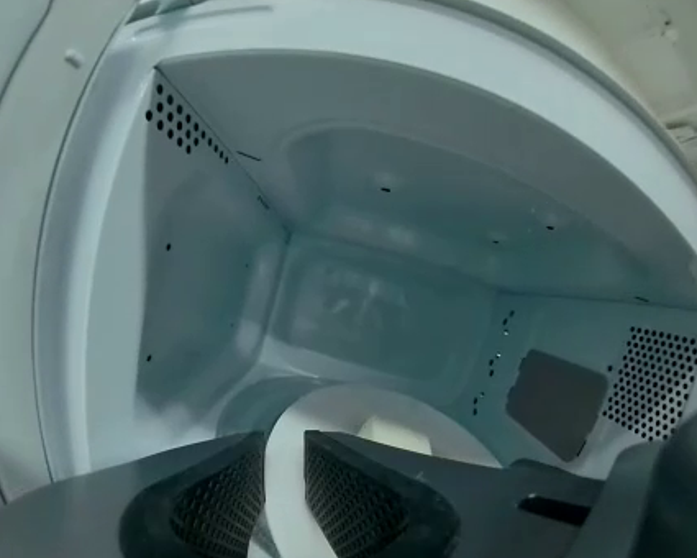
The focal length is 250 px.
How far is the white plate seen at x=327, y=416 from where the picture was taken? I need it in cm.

around 12.8cm

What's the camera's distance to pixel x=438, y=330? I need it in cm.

around 32.4cm

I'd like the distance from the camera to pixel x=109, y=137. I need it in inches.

around 1.8in

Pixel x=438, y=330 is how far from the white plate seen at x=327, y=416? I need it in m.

around 0.235m

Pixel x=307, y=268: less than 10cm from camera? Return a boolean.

false

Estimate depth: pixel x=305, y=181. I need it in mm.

around 161mm

